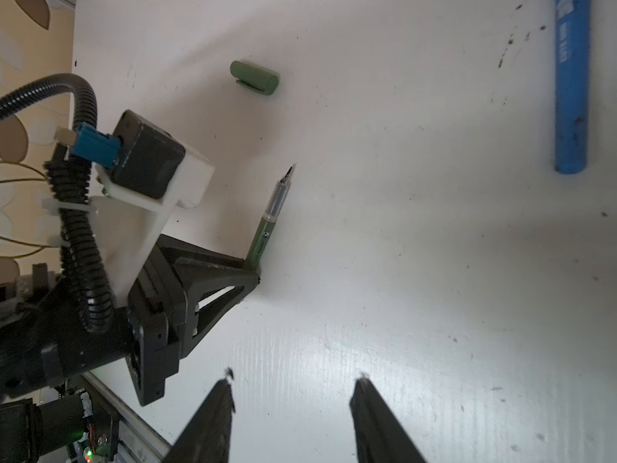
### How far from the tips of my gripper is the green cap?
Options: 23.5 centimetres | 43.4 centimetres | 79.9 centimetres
23.5 centimetres

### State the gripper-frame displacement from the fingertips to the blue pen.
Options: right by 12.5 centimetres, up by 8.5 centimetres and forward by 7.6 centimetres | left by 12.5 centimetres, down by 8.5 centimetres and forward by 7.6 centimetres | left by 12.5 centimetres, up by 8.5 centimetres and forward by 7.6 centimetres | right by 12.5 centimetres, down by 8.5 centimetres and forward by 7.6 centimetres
right by 12.5 centimetres, up by 8.5 centimetres and forward by 7.6 centimetres

